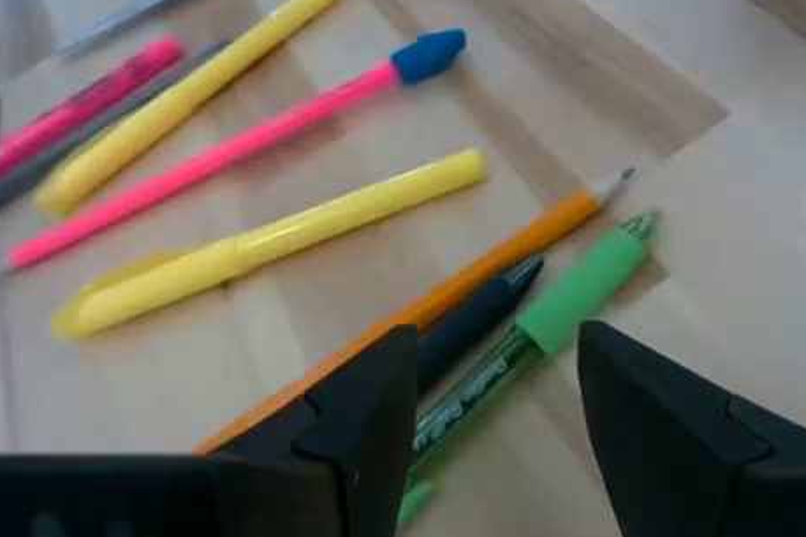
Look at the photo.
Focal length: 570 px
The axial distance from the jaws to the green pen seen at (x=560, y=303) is 2.4 cm.
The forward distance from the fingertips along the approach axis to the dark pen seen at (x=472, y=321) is 2.9 cm.
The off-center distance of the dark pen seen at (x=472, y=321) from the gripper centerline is 0.5 cm to the left.
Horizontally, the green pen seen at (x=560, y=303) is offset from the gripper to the right.
